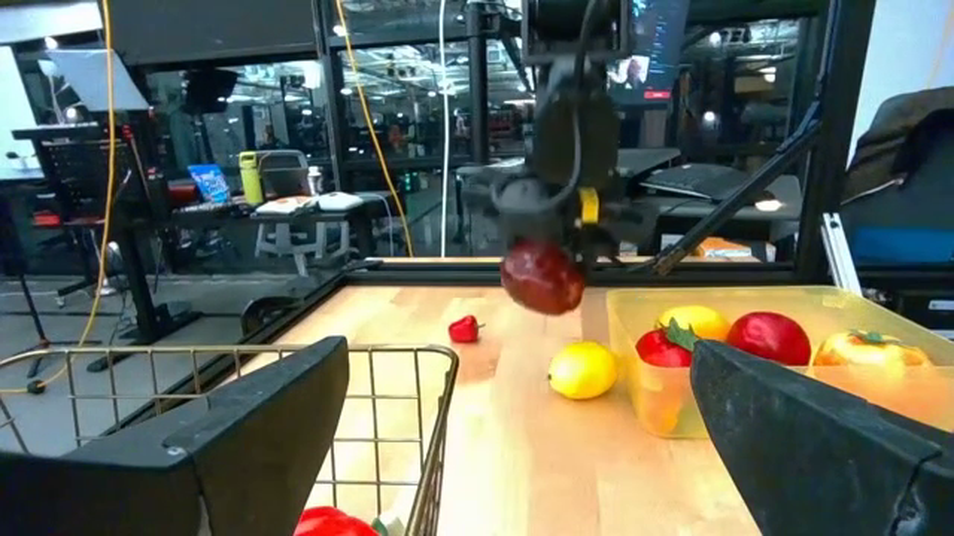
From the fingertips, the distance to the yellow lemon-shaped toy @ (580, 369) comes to 35.1 centimetres.
